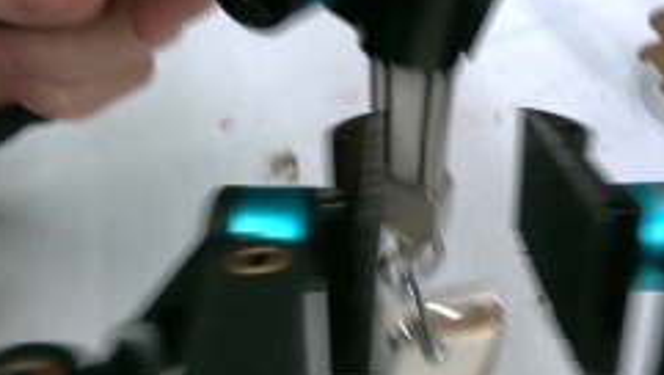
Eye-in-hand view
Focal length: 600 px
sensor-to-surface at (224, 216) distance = 8.8 centimetres
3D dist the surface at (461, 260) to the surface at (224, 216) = 22.5 centimetres
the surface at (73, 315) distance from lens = 31.2 centimetres
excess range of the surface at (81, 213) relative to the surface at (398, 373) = 20.7 centimetres
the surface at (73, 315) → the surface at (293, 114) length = 15.8 centimetres
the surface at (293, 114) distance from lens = 36.7 centimetres
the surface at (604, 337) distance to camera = 8.6 centimetres
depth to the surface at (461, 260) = 29.6 centimetres
